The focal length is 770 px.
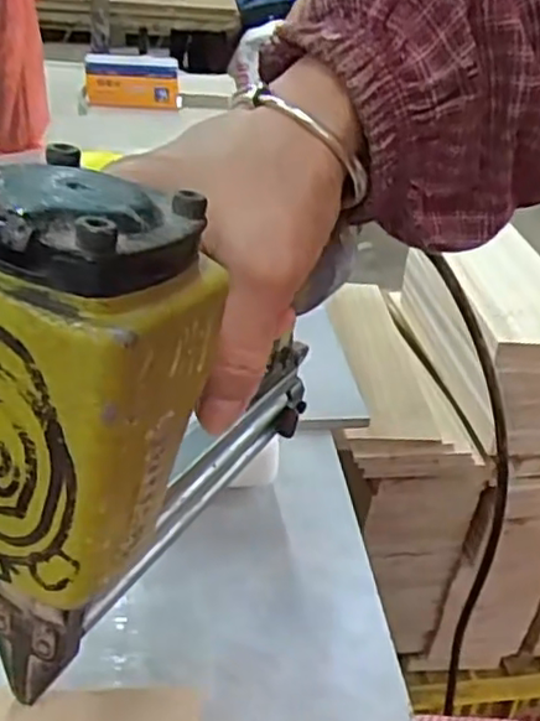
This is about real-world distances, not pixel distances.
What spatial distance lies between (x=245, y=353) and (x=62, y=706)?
0.133 meters

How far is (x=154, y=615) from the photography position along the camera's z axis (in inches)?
14.42

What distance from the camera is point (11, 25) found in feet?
2.759

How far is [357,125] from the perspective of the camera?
0.798 ft

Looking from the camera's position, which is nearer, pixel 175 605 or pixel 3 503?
pixel 3 503

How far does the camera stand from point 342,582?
1.304ft

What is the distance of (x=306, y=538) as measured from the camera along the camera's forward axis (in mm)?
422

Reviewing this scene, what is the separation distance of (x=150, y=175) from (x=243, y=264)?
3.8cm

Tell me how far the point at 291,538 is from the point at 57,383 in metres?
0.285

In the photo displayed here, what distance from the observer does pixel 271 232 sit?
21.9 cm

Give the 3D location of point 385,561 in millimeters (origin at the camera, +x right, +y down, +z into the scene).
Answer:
(107, 186, 698)

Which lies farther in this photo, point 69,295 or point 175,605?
point 175,605

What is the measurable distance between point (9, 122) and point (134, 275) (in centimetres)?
82.0

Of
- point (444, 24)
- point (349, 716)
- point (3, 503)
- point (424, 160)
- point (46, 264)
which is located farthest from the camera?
point (349, 716)

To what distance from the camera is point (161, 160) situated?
228mm

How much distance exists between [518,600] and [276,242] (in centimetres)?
63.8

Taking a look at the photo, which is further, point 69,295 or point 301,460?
point 301,460

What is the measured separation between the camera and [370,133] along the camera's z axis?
24.5cm

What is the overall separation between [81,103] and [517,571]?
846mm

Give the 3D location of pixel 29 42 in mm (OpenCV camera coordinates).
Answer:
(-273, -358, 886)

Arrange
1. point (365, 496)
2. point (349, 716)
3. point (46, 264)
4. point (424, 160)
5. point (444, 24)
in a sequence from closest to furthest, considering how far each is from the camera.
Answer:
point (46, 264)
point (444, 24)
point (424, 160)
point (349, 716)
point (365, 496)

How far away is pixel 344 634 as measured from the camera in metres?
0.369

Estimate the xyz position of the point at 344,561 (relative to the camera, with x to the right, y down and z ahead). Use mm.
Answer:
(41, 109, 410)
